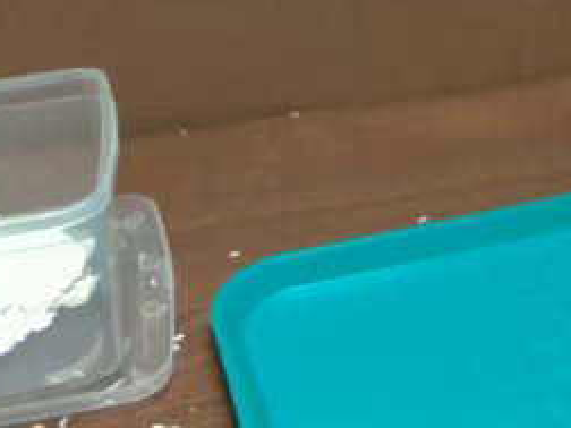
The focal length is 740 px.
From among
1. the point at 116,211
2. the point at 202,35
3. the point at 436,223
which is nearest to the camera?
the point at 436,223

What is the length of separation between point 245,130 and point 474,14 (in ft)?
0.687

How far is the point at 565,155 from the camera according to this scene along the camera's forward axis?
525mm

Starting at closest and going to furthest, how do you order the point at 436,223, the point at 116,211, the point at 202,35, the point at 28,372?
the point at 28,372
the point at 436,223
the point at 116,211
the point at 202,35

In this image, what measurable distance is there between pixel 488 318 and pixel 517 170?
167 mm

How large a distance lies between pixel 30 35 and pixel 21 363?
324mm

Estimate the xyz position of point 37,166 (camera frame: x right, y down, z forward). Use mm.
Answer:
(-157, -30, 456)

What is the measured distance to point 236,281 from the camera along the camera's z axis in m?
0.390

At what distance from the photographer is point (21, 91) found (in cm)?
43.0

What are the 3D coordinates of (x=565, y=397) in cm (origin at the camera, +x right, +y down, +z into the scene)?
(12.1, 8.0, 32.8)

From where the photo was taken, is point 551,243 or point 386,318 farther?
point 551,243

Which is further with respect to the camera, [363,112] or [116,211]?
[363,112]

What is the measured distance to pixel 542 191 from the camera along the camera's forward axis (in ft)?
1.590

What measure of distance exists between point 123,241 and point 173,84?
7.67 inches

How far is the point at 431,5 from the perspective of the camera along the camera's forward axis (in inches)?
23.83

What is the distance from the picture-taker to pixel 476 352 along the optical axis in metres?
0.356

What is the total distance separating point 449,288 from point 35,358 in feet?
0.703

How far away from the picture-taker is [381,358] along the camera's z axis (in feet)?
1.168

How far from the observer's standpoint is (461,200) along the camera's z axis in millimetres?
483

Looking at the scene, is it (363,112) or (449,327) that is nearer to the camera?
(449,327)

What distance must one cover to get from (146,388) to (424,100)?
38.2cm

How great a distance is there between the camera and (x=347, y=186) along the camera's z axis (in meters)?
0.508

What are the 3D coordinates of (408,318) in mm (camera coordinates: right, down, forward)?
(62, 53, 380)
